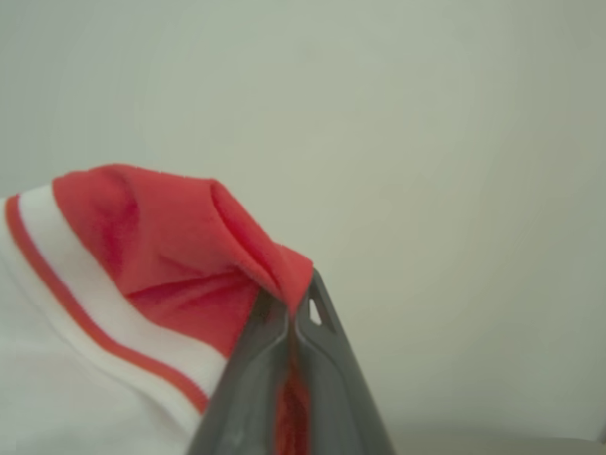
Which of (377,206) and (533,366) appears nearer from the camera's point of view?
(377,206)

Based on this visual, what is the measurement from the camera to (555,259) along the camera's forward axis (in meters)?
0.710

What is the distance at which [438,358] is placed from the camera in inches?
28.12

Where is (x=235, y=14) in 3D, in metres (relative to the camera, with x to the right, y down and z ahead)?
(-0.094, -0.298, 0.541)

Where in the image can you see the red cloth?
[147, 245]

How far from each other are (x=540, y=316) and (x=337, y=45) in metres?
0.660

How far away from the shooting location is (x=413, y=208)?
643mm

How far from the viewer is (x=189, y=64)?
1.785 ft

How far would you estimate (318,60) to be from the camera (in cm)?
57.3

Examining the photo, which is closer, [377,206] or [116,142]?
[116,142]

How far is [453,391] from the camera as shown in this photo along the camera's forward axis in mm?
738

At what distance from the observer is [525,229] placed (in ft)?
2.249

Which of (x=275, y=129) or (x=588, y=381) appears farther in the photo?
(x=588, y=381)

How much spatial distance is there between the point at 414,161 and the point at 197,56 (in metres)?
0.371

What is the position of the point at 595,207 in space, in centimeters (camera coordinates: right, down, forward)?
(56.7, -4.1, 69.1)

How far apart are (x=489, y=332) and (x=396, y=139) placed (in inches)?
17.32

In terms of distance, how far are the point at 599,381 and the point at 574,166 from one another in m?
0.500

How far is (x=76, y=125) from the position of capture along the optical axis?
0.531 metres
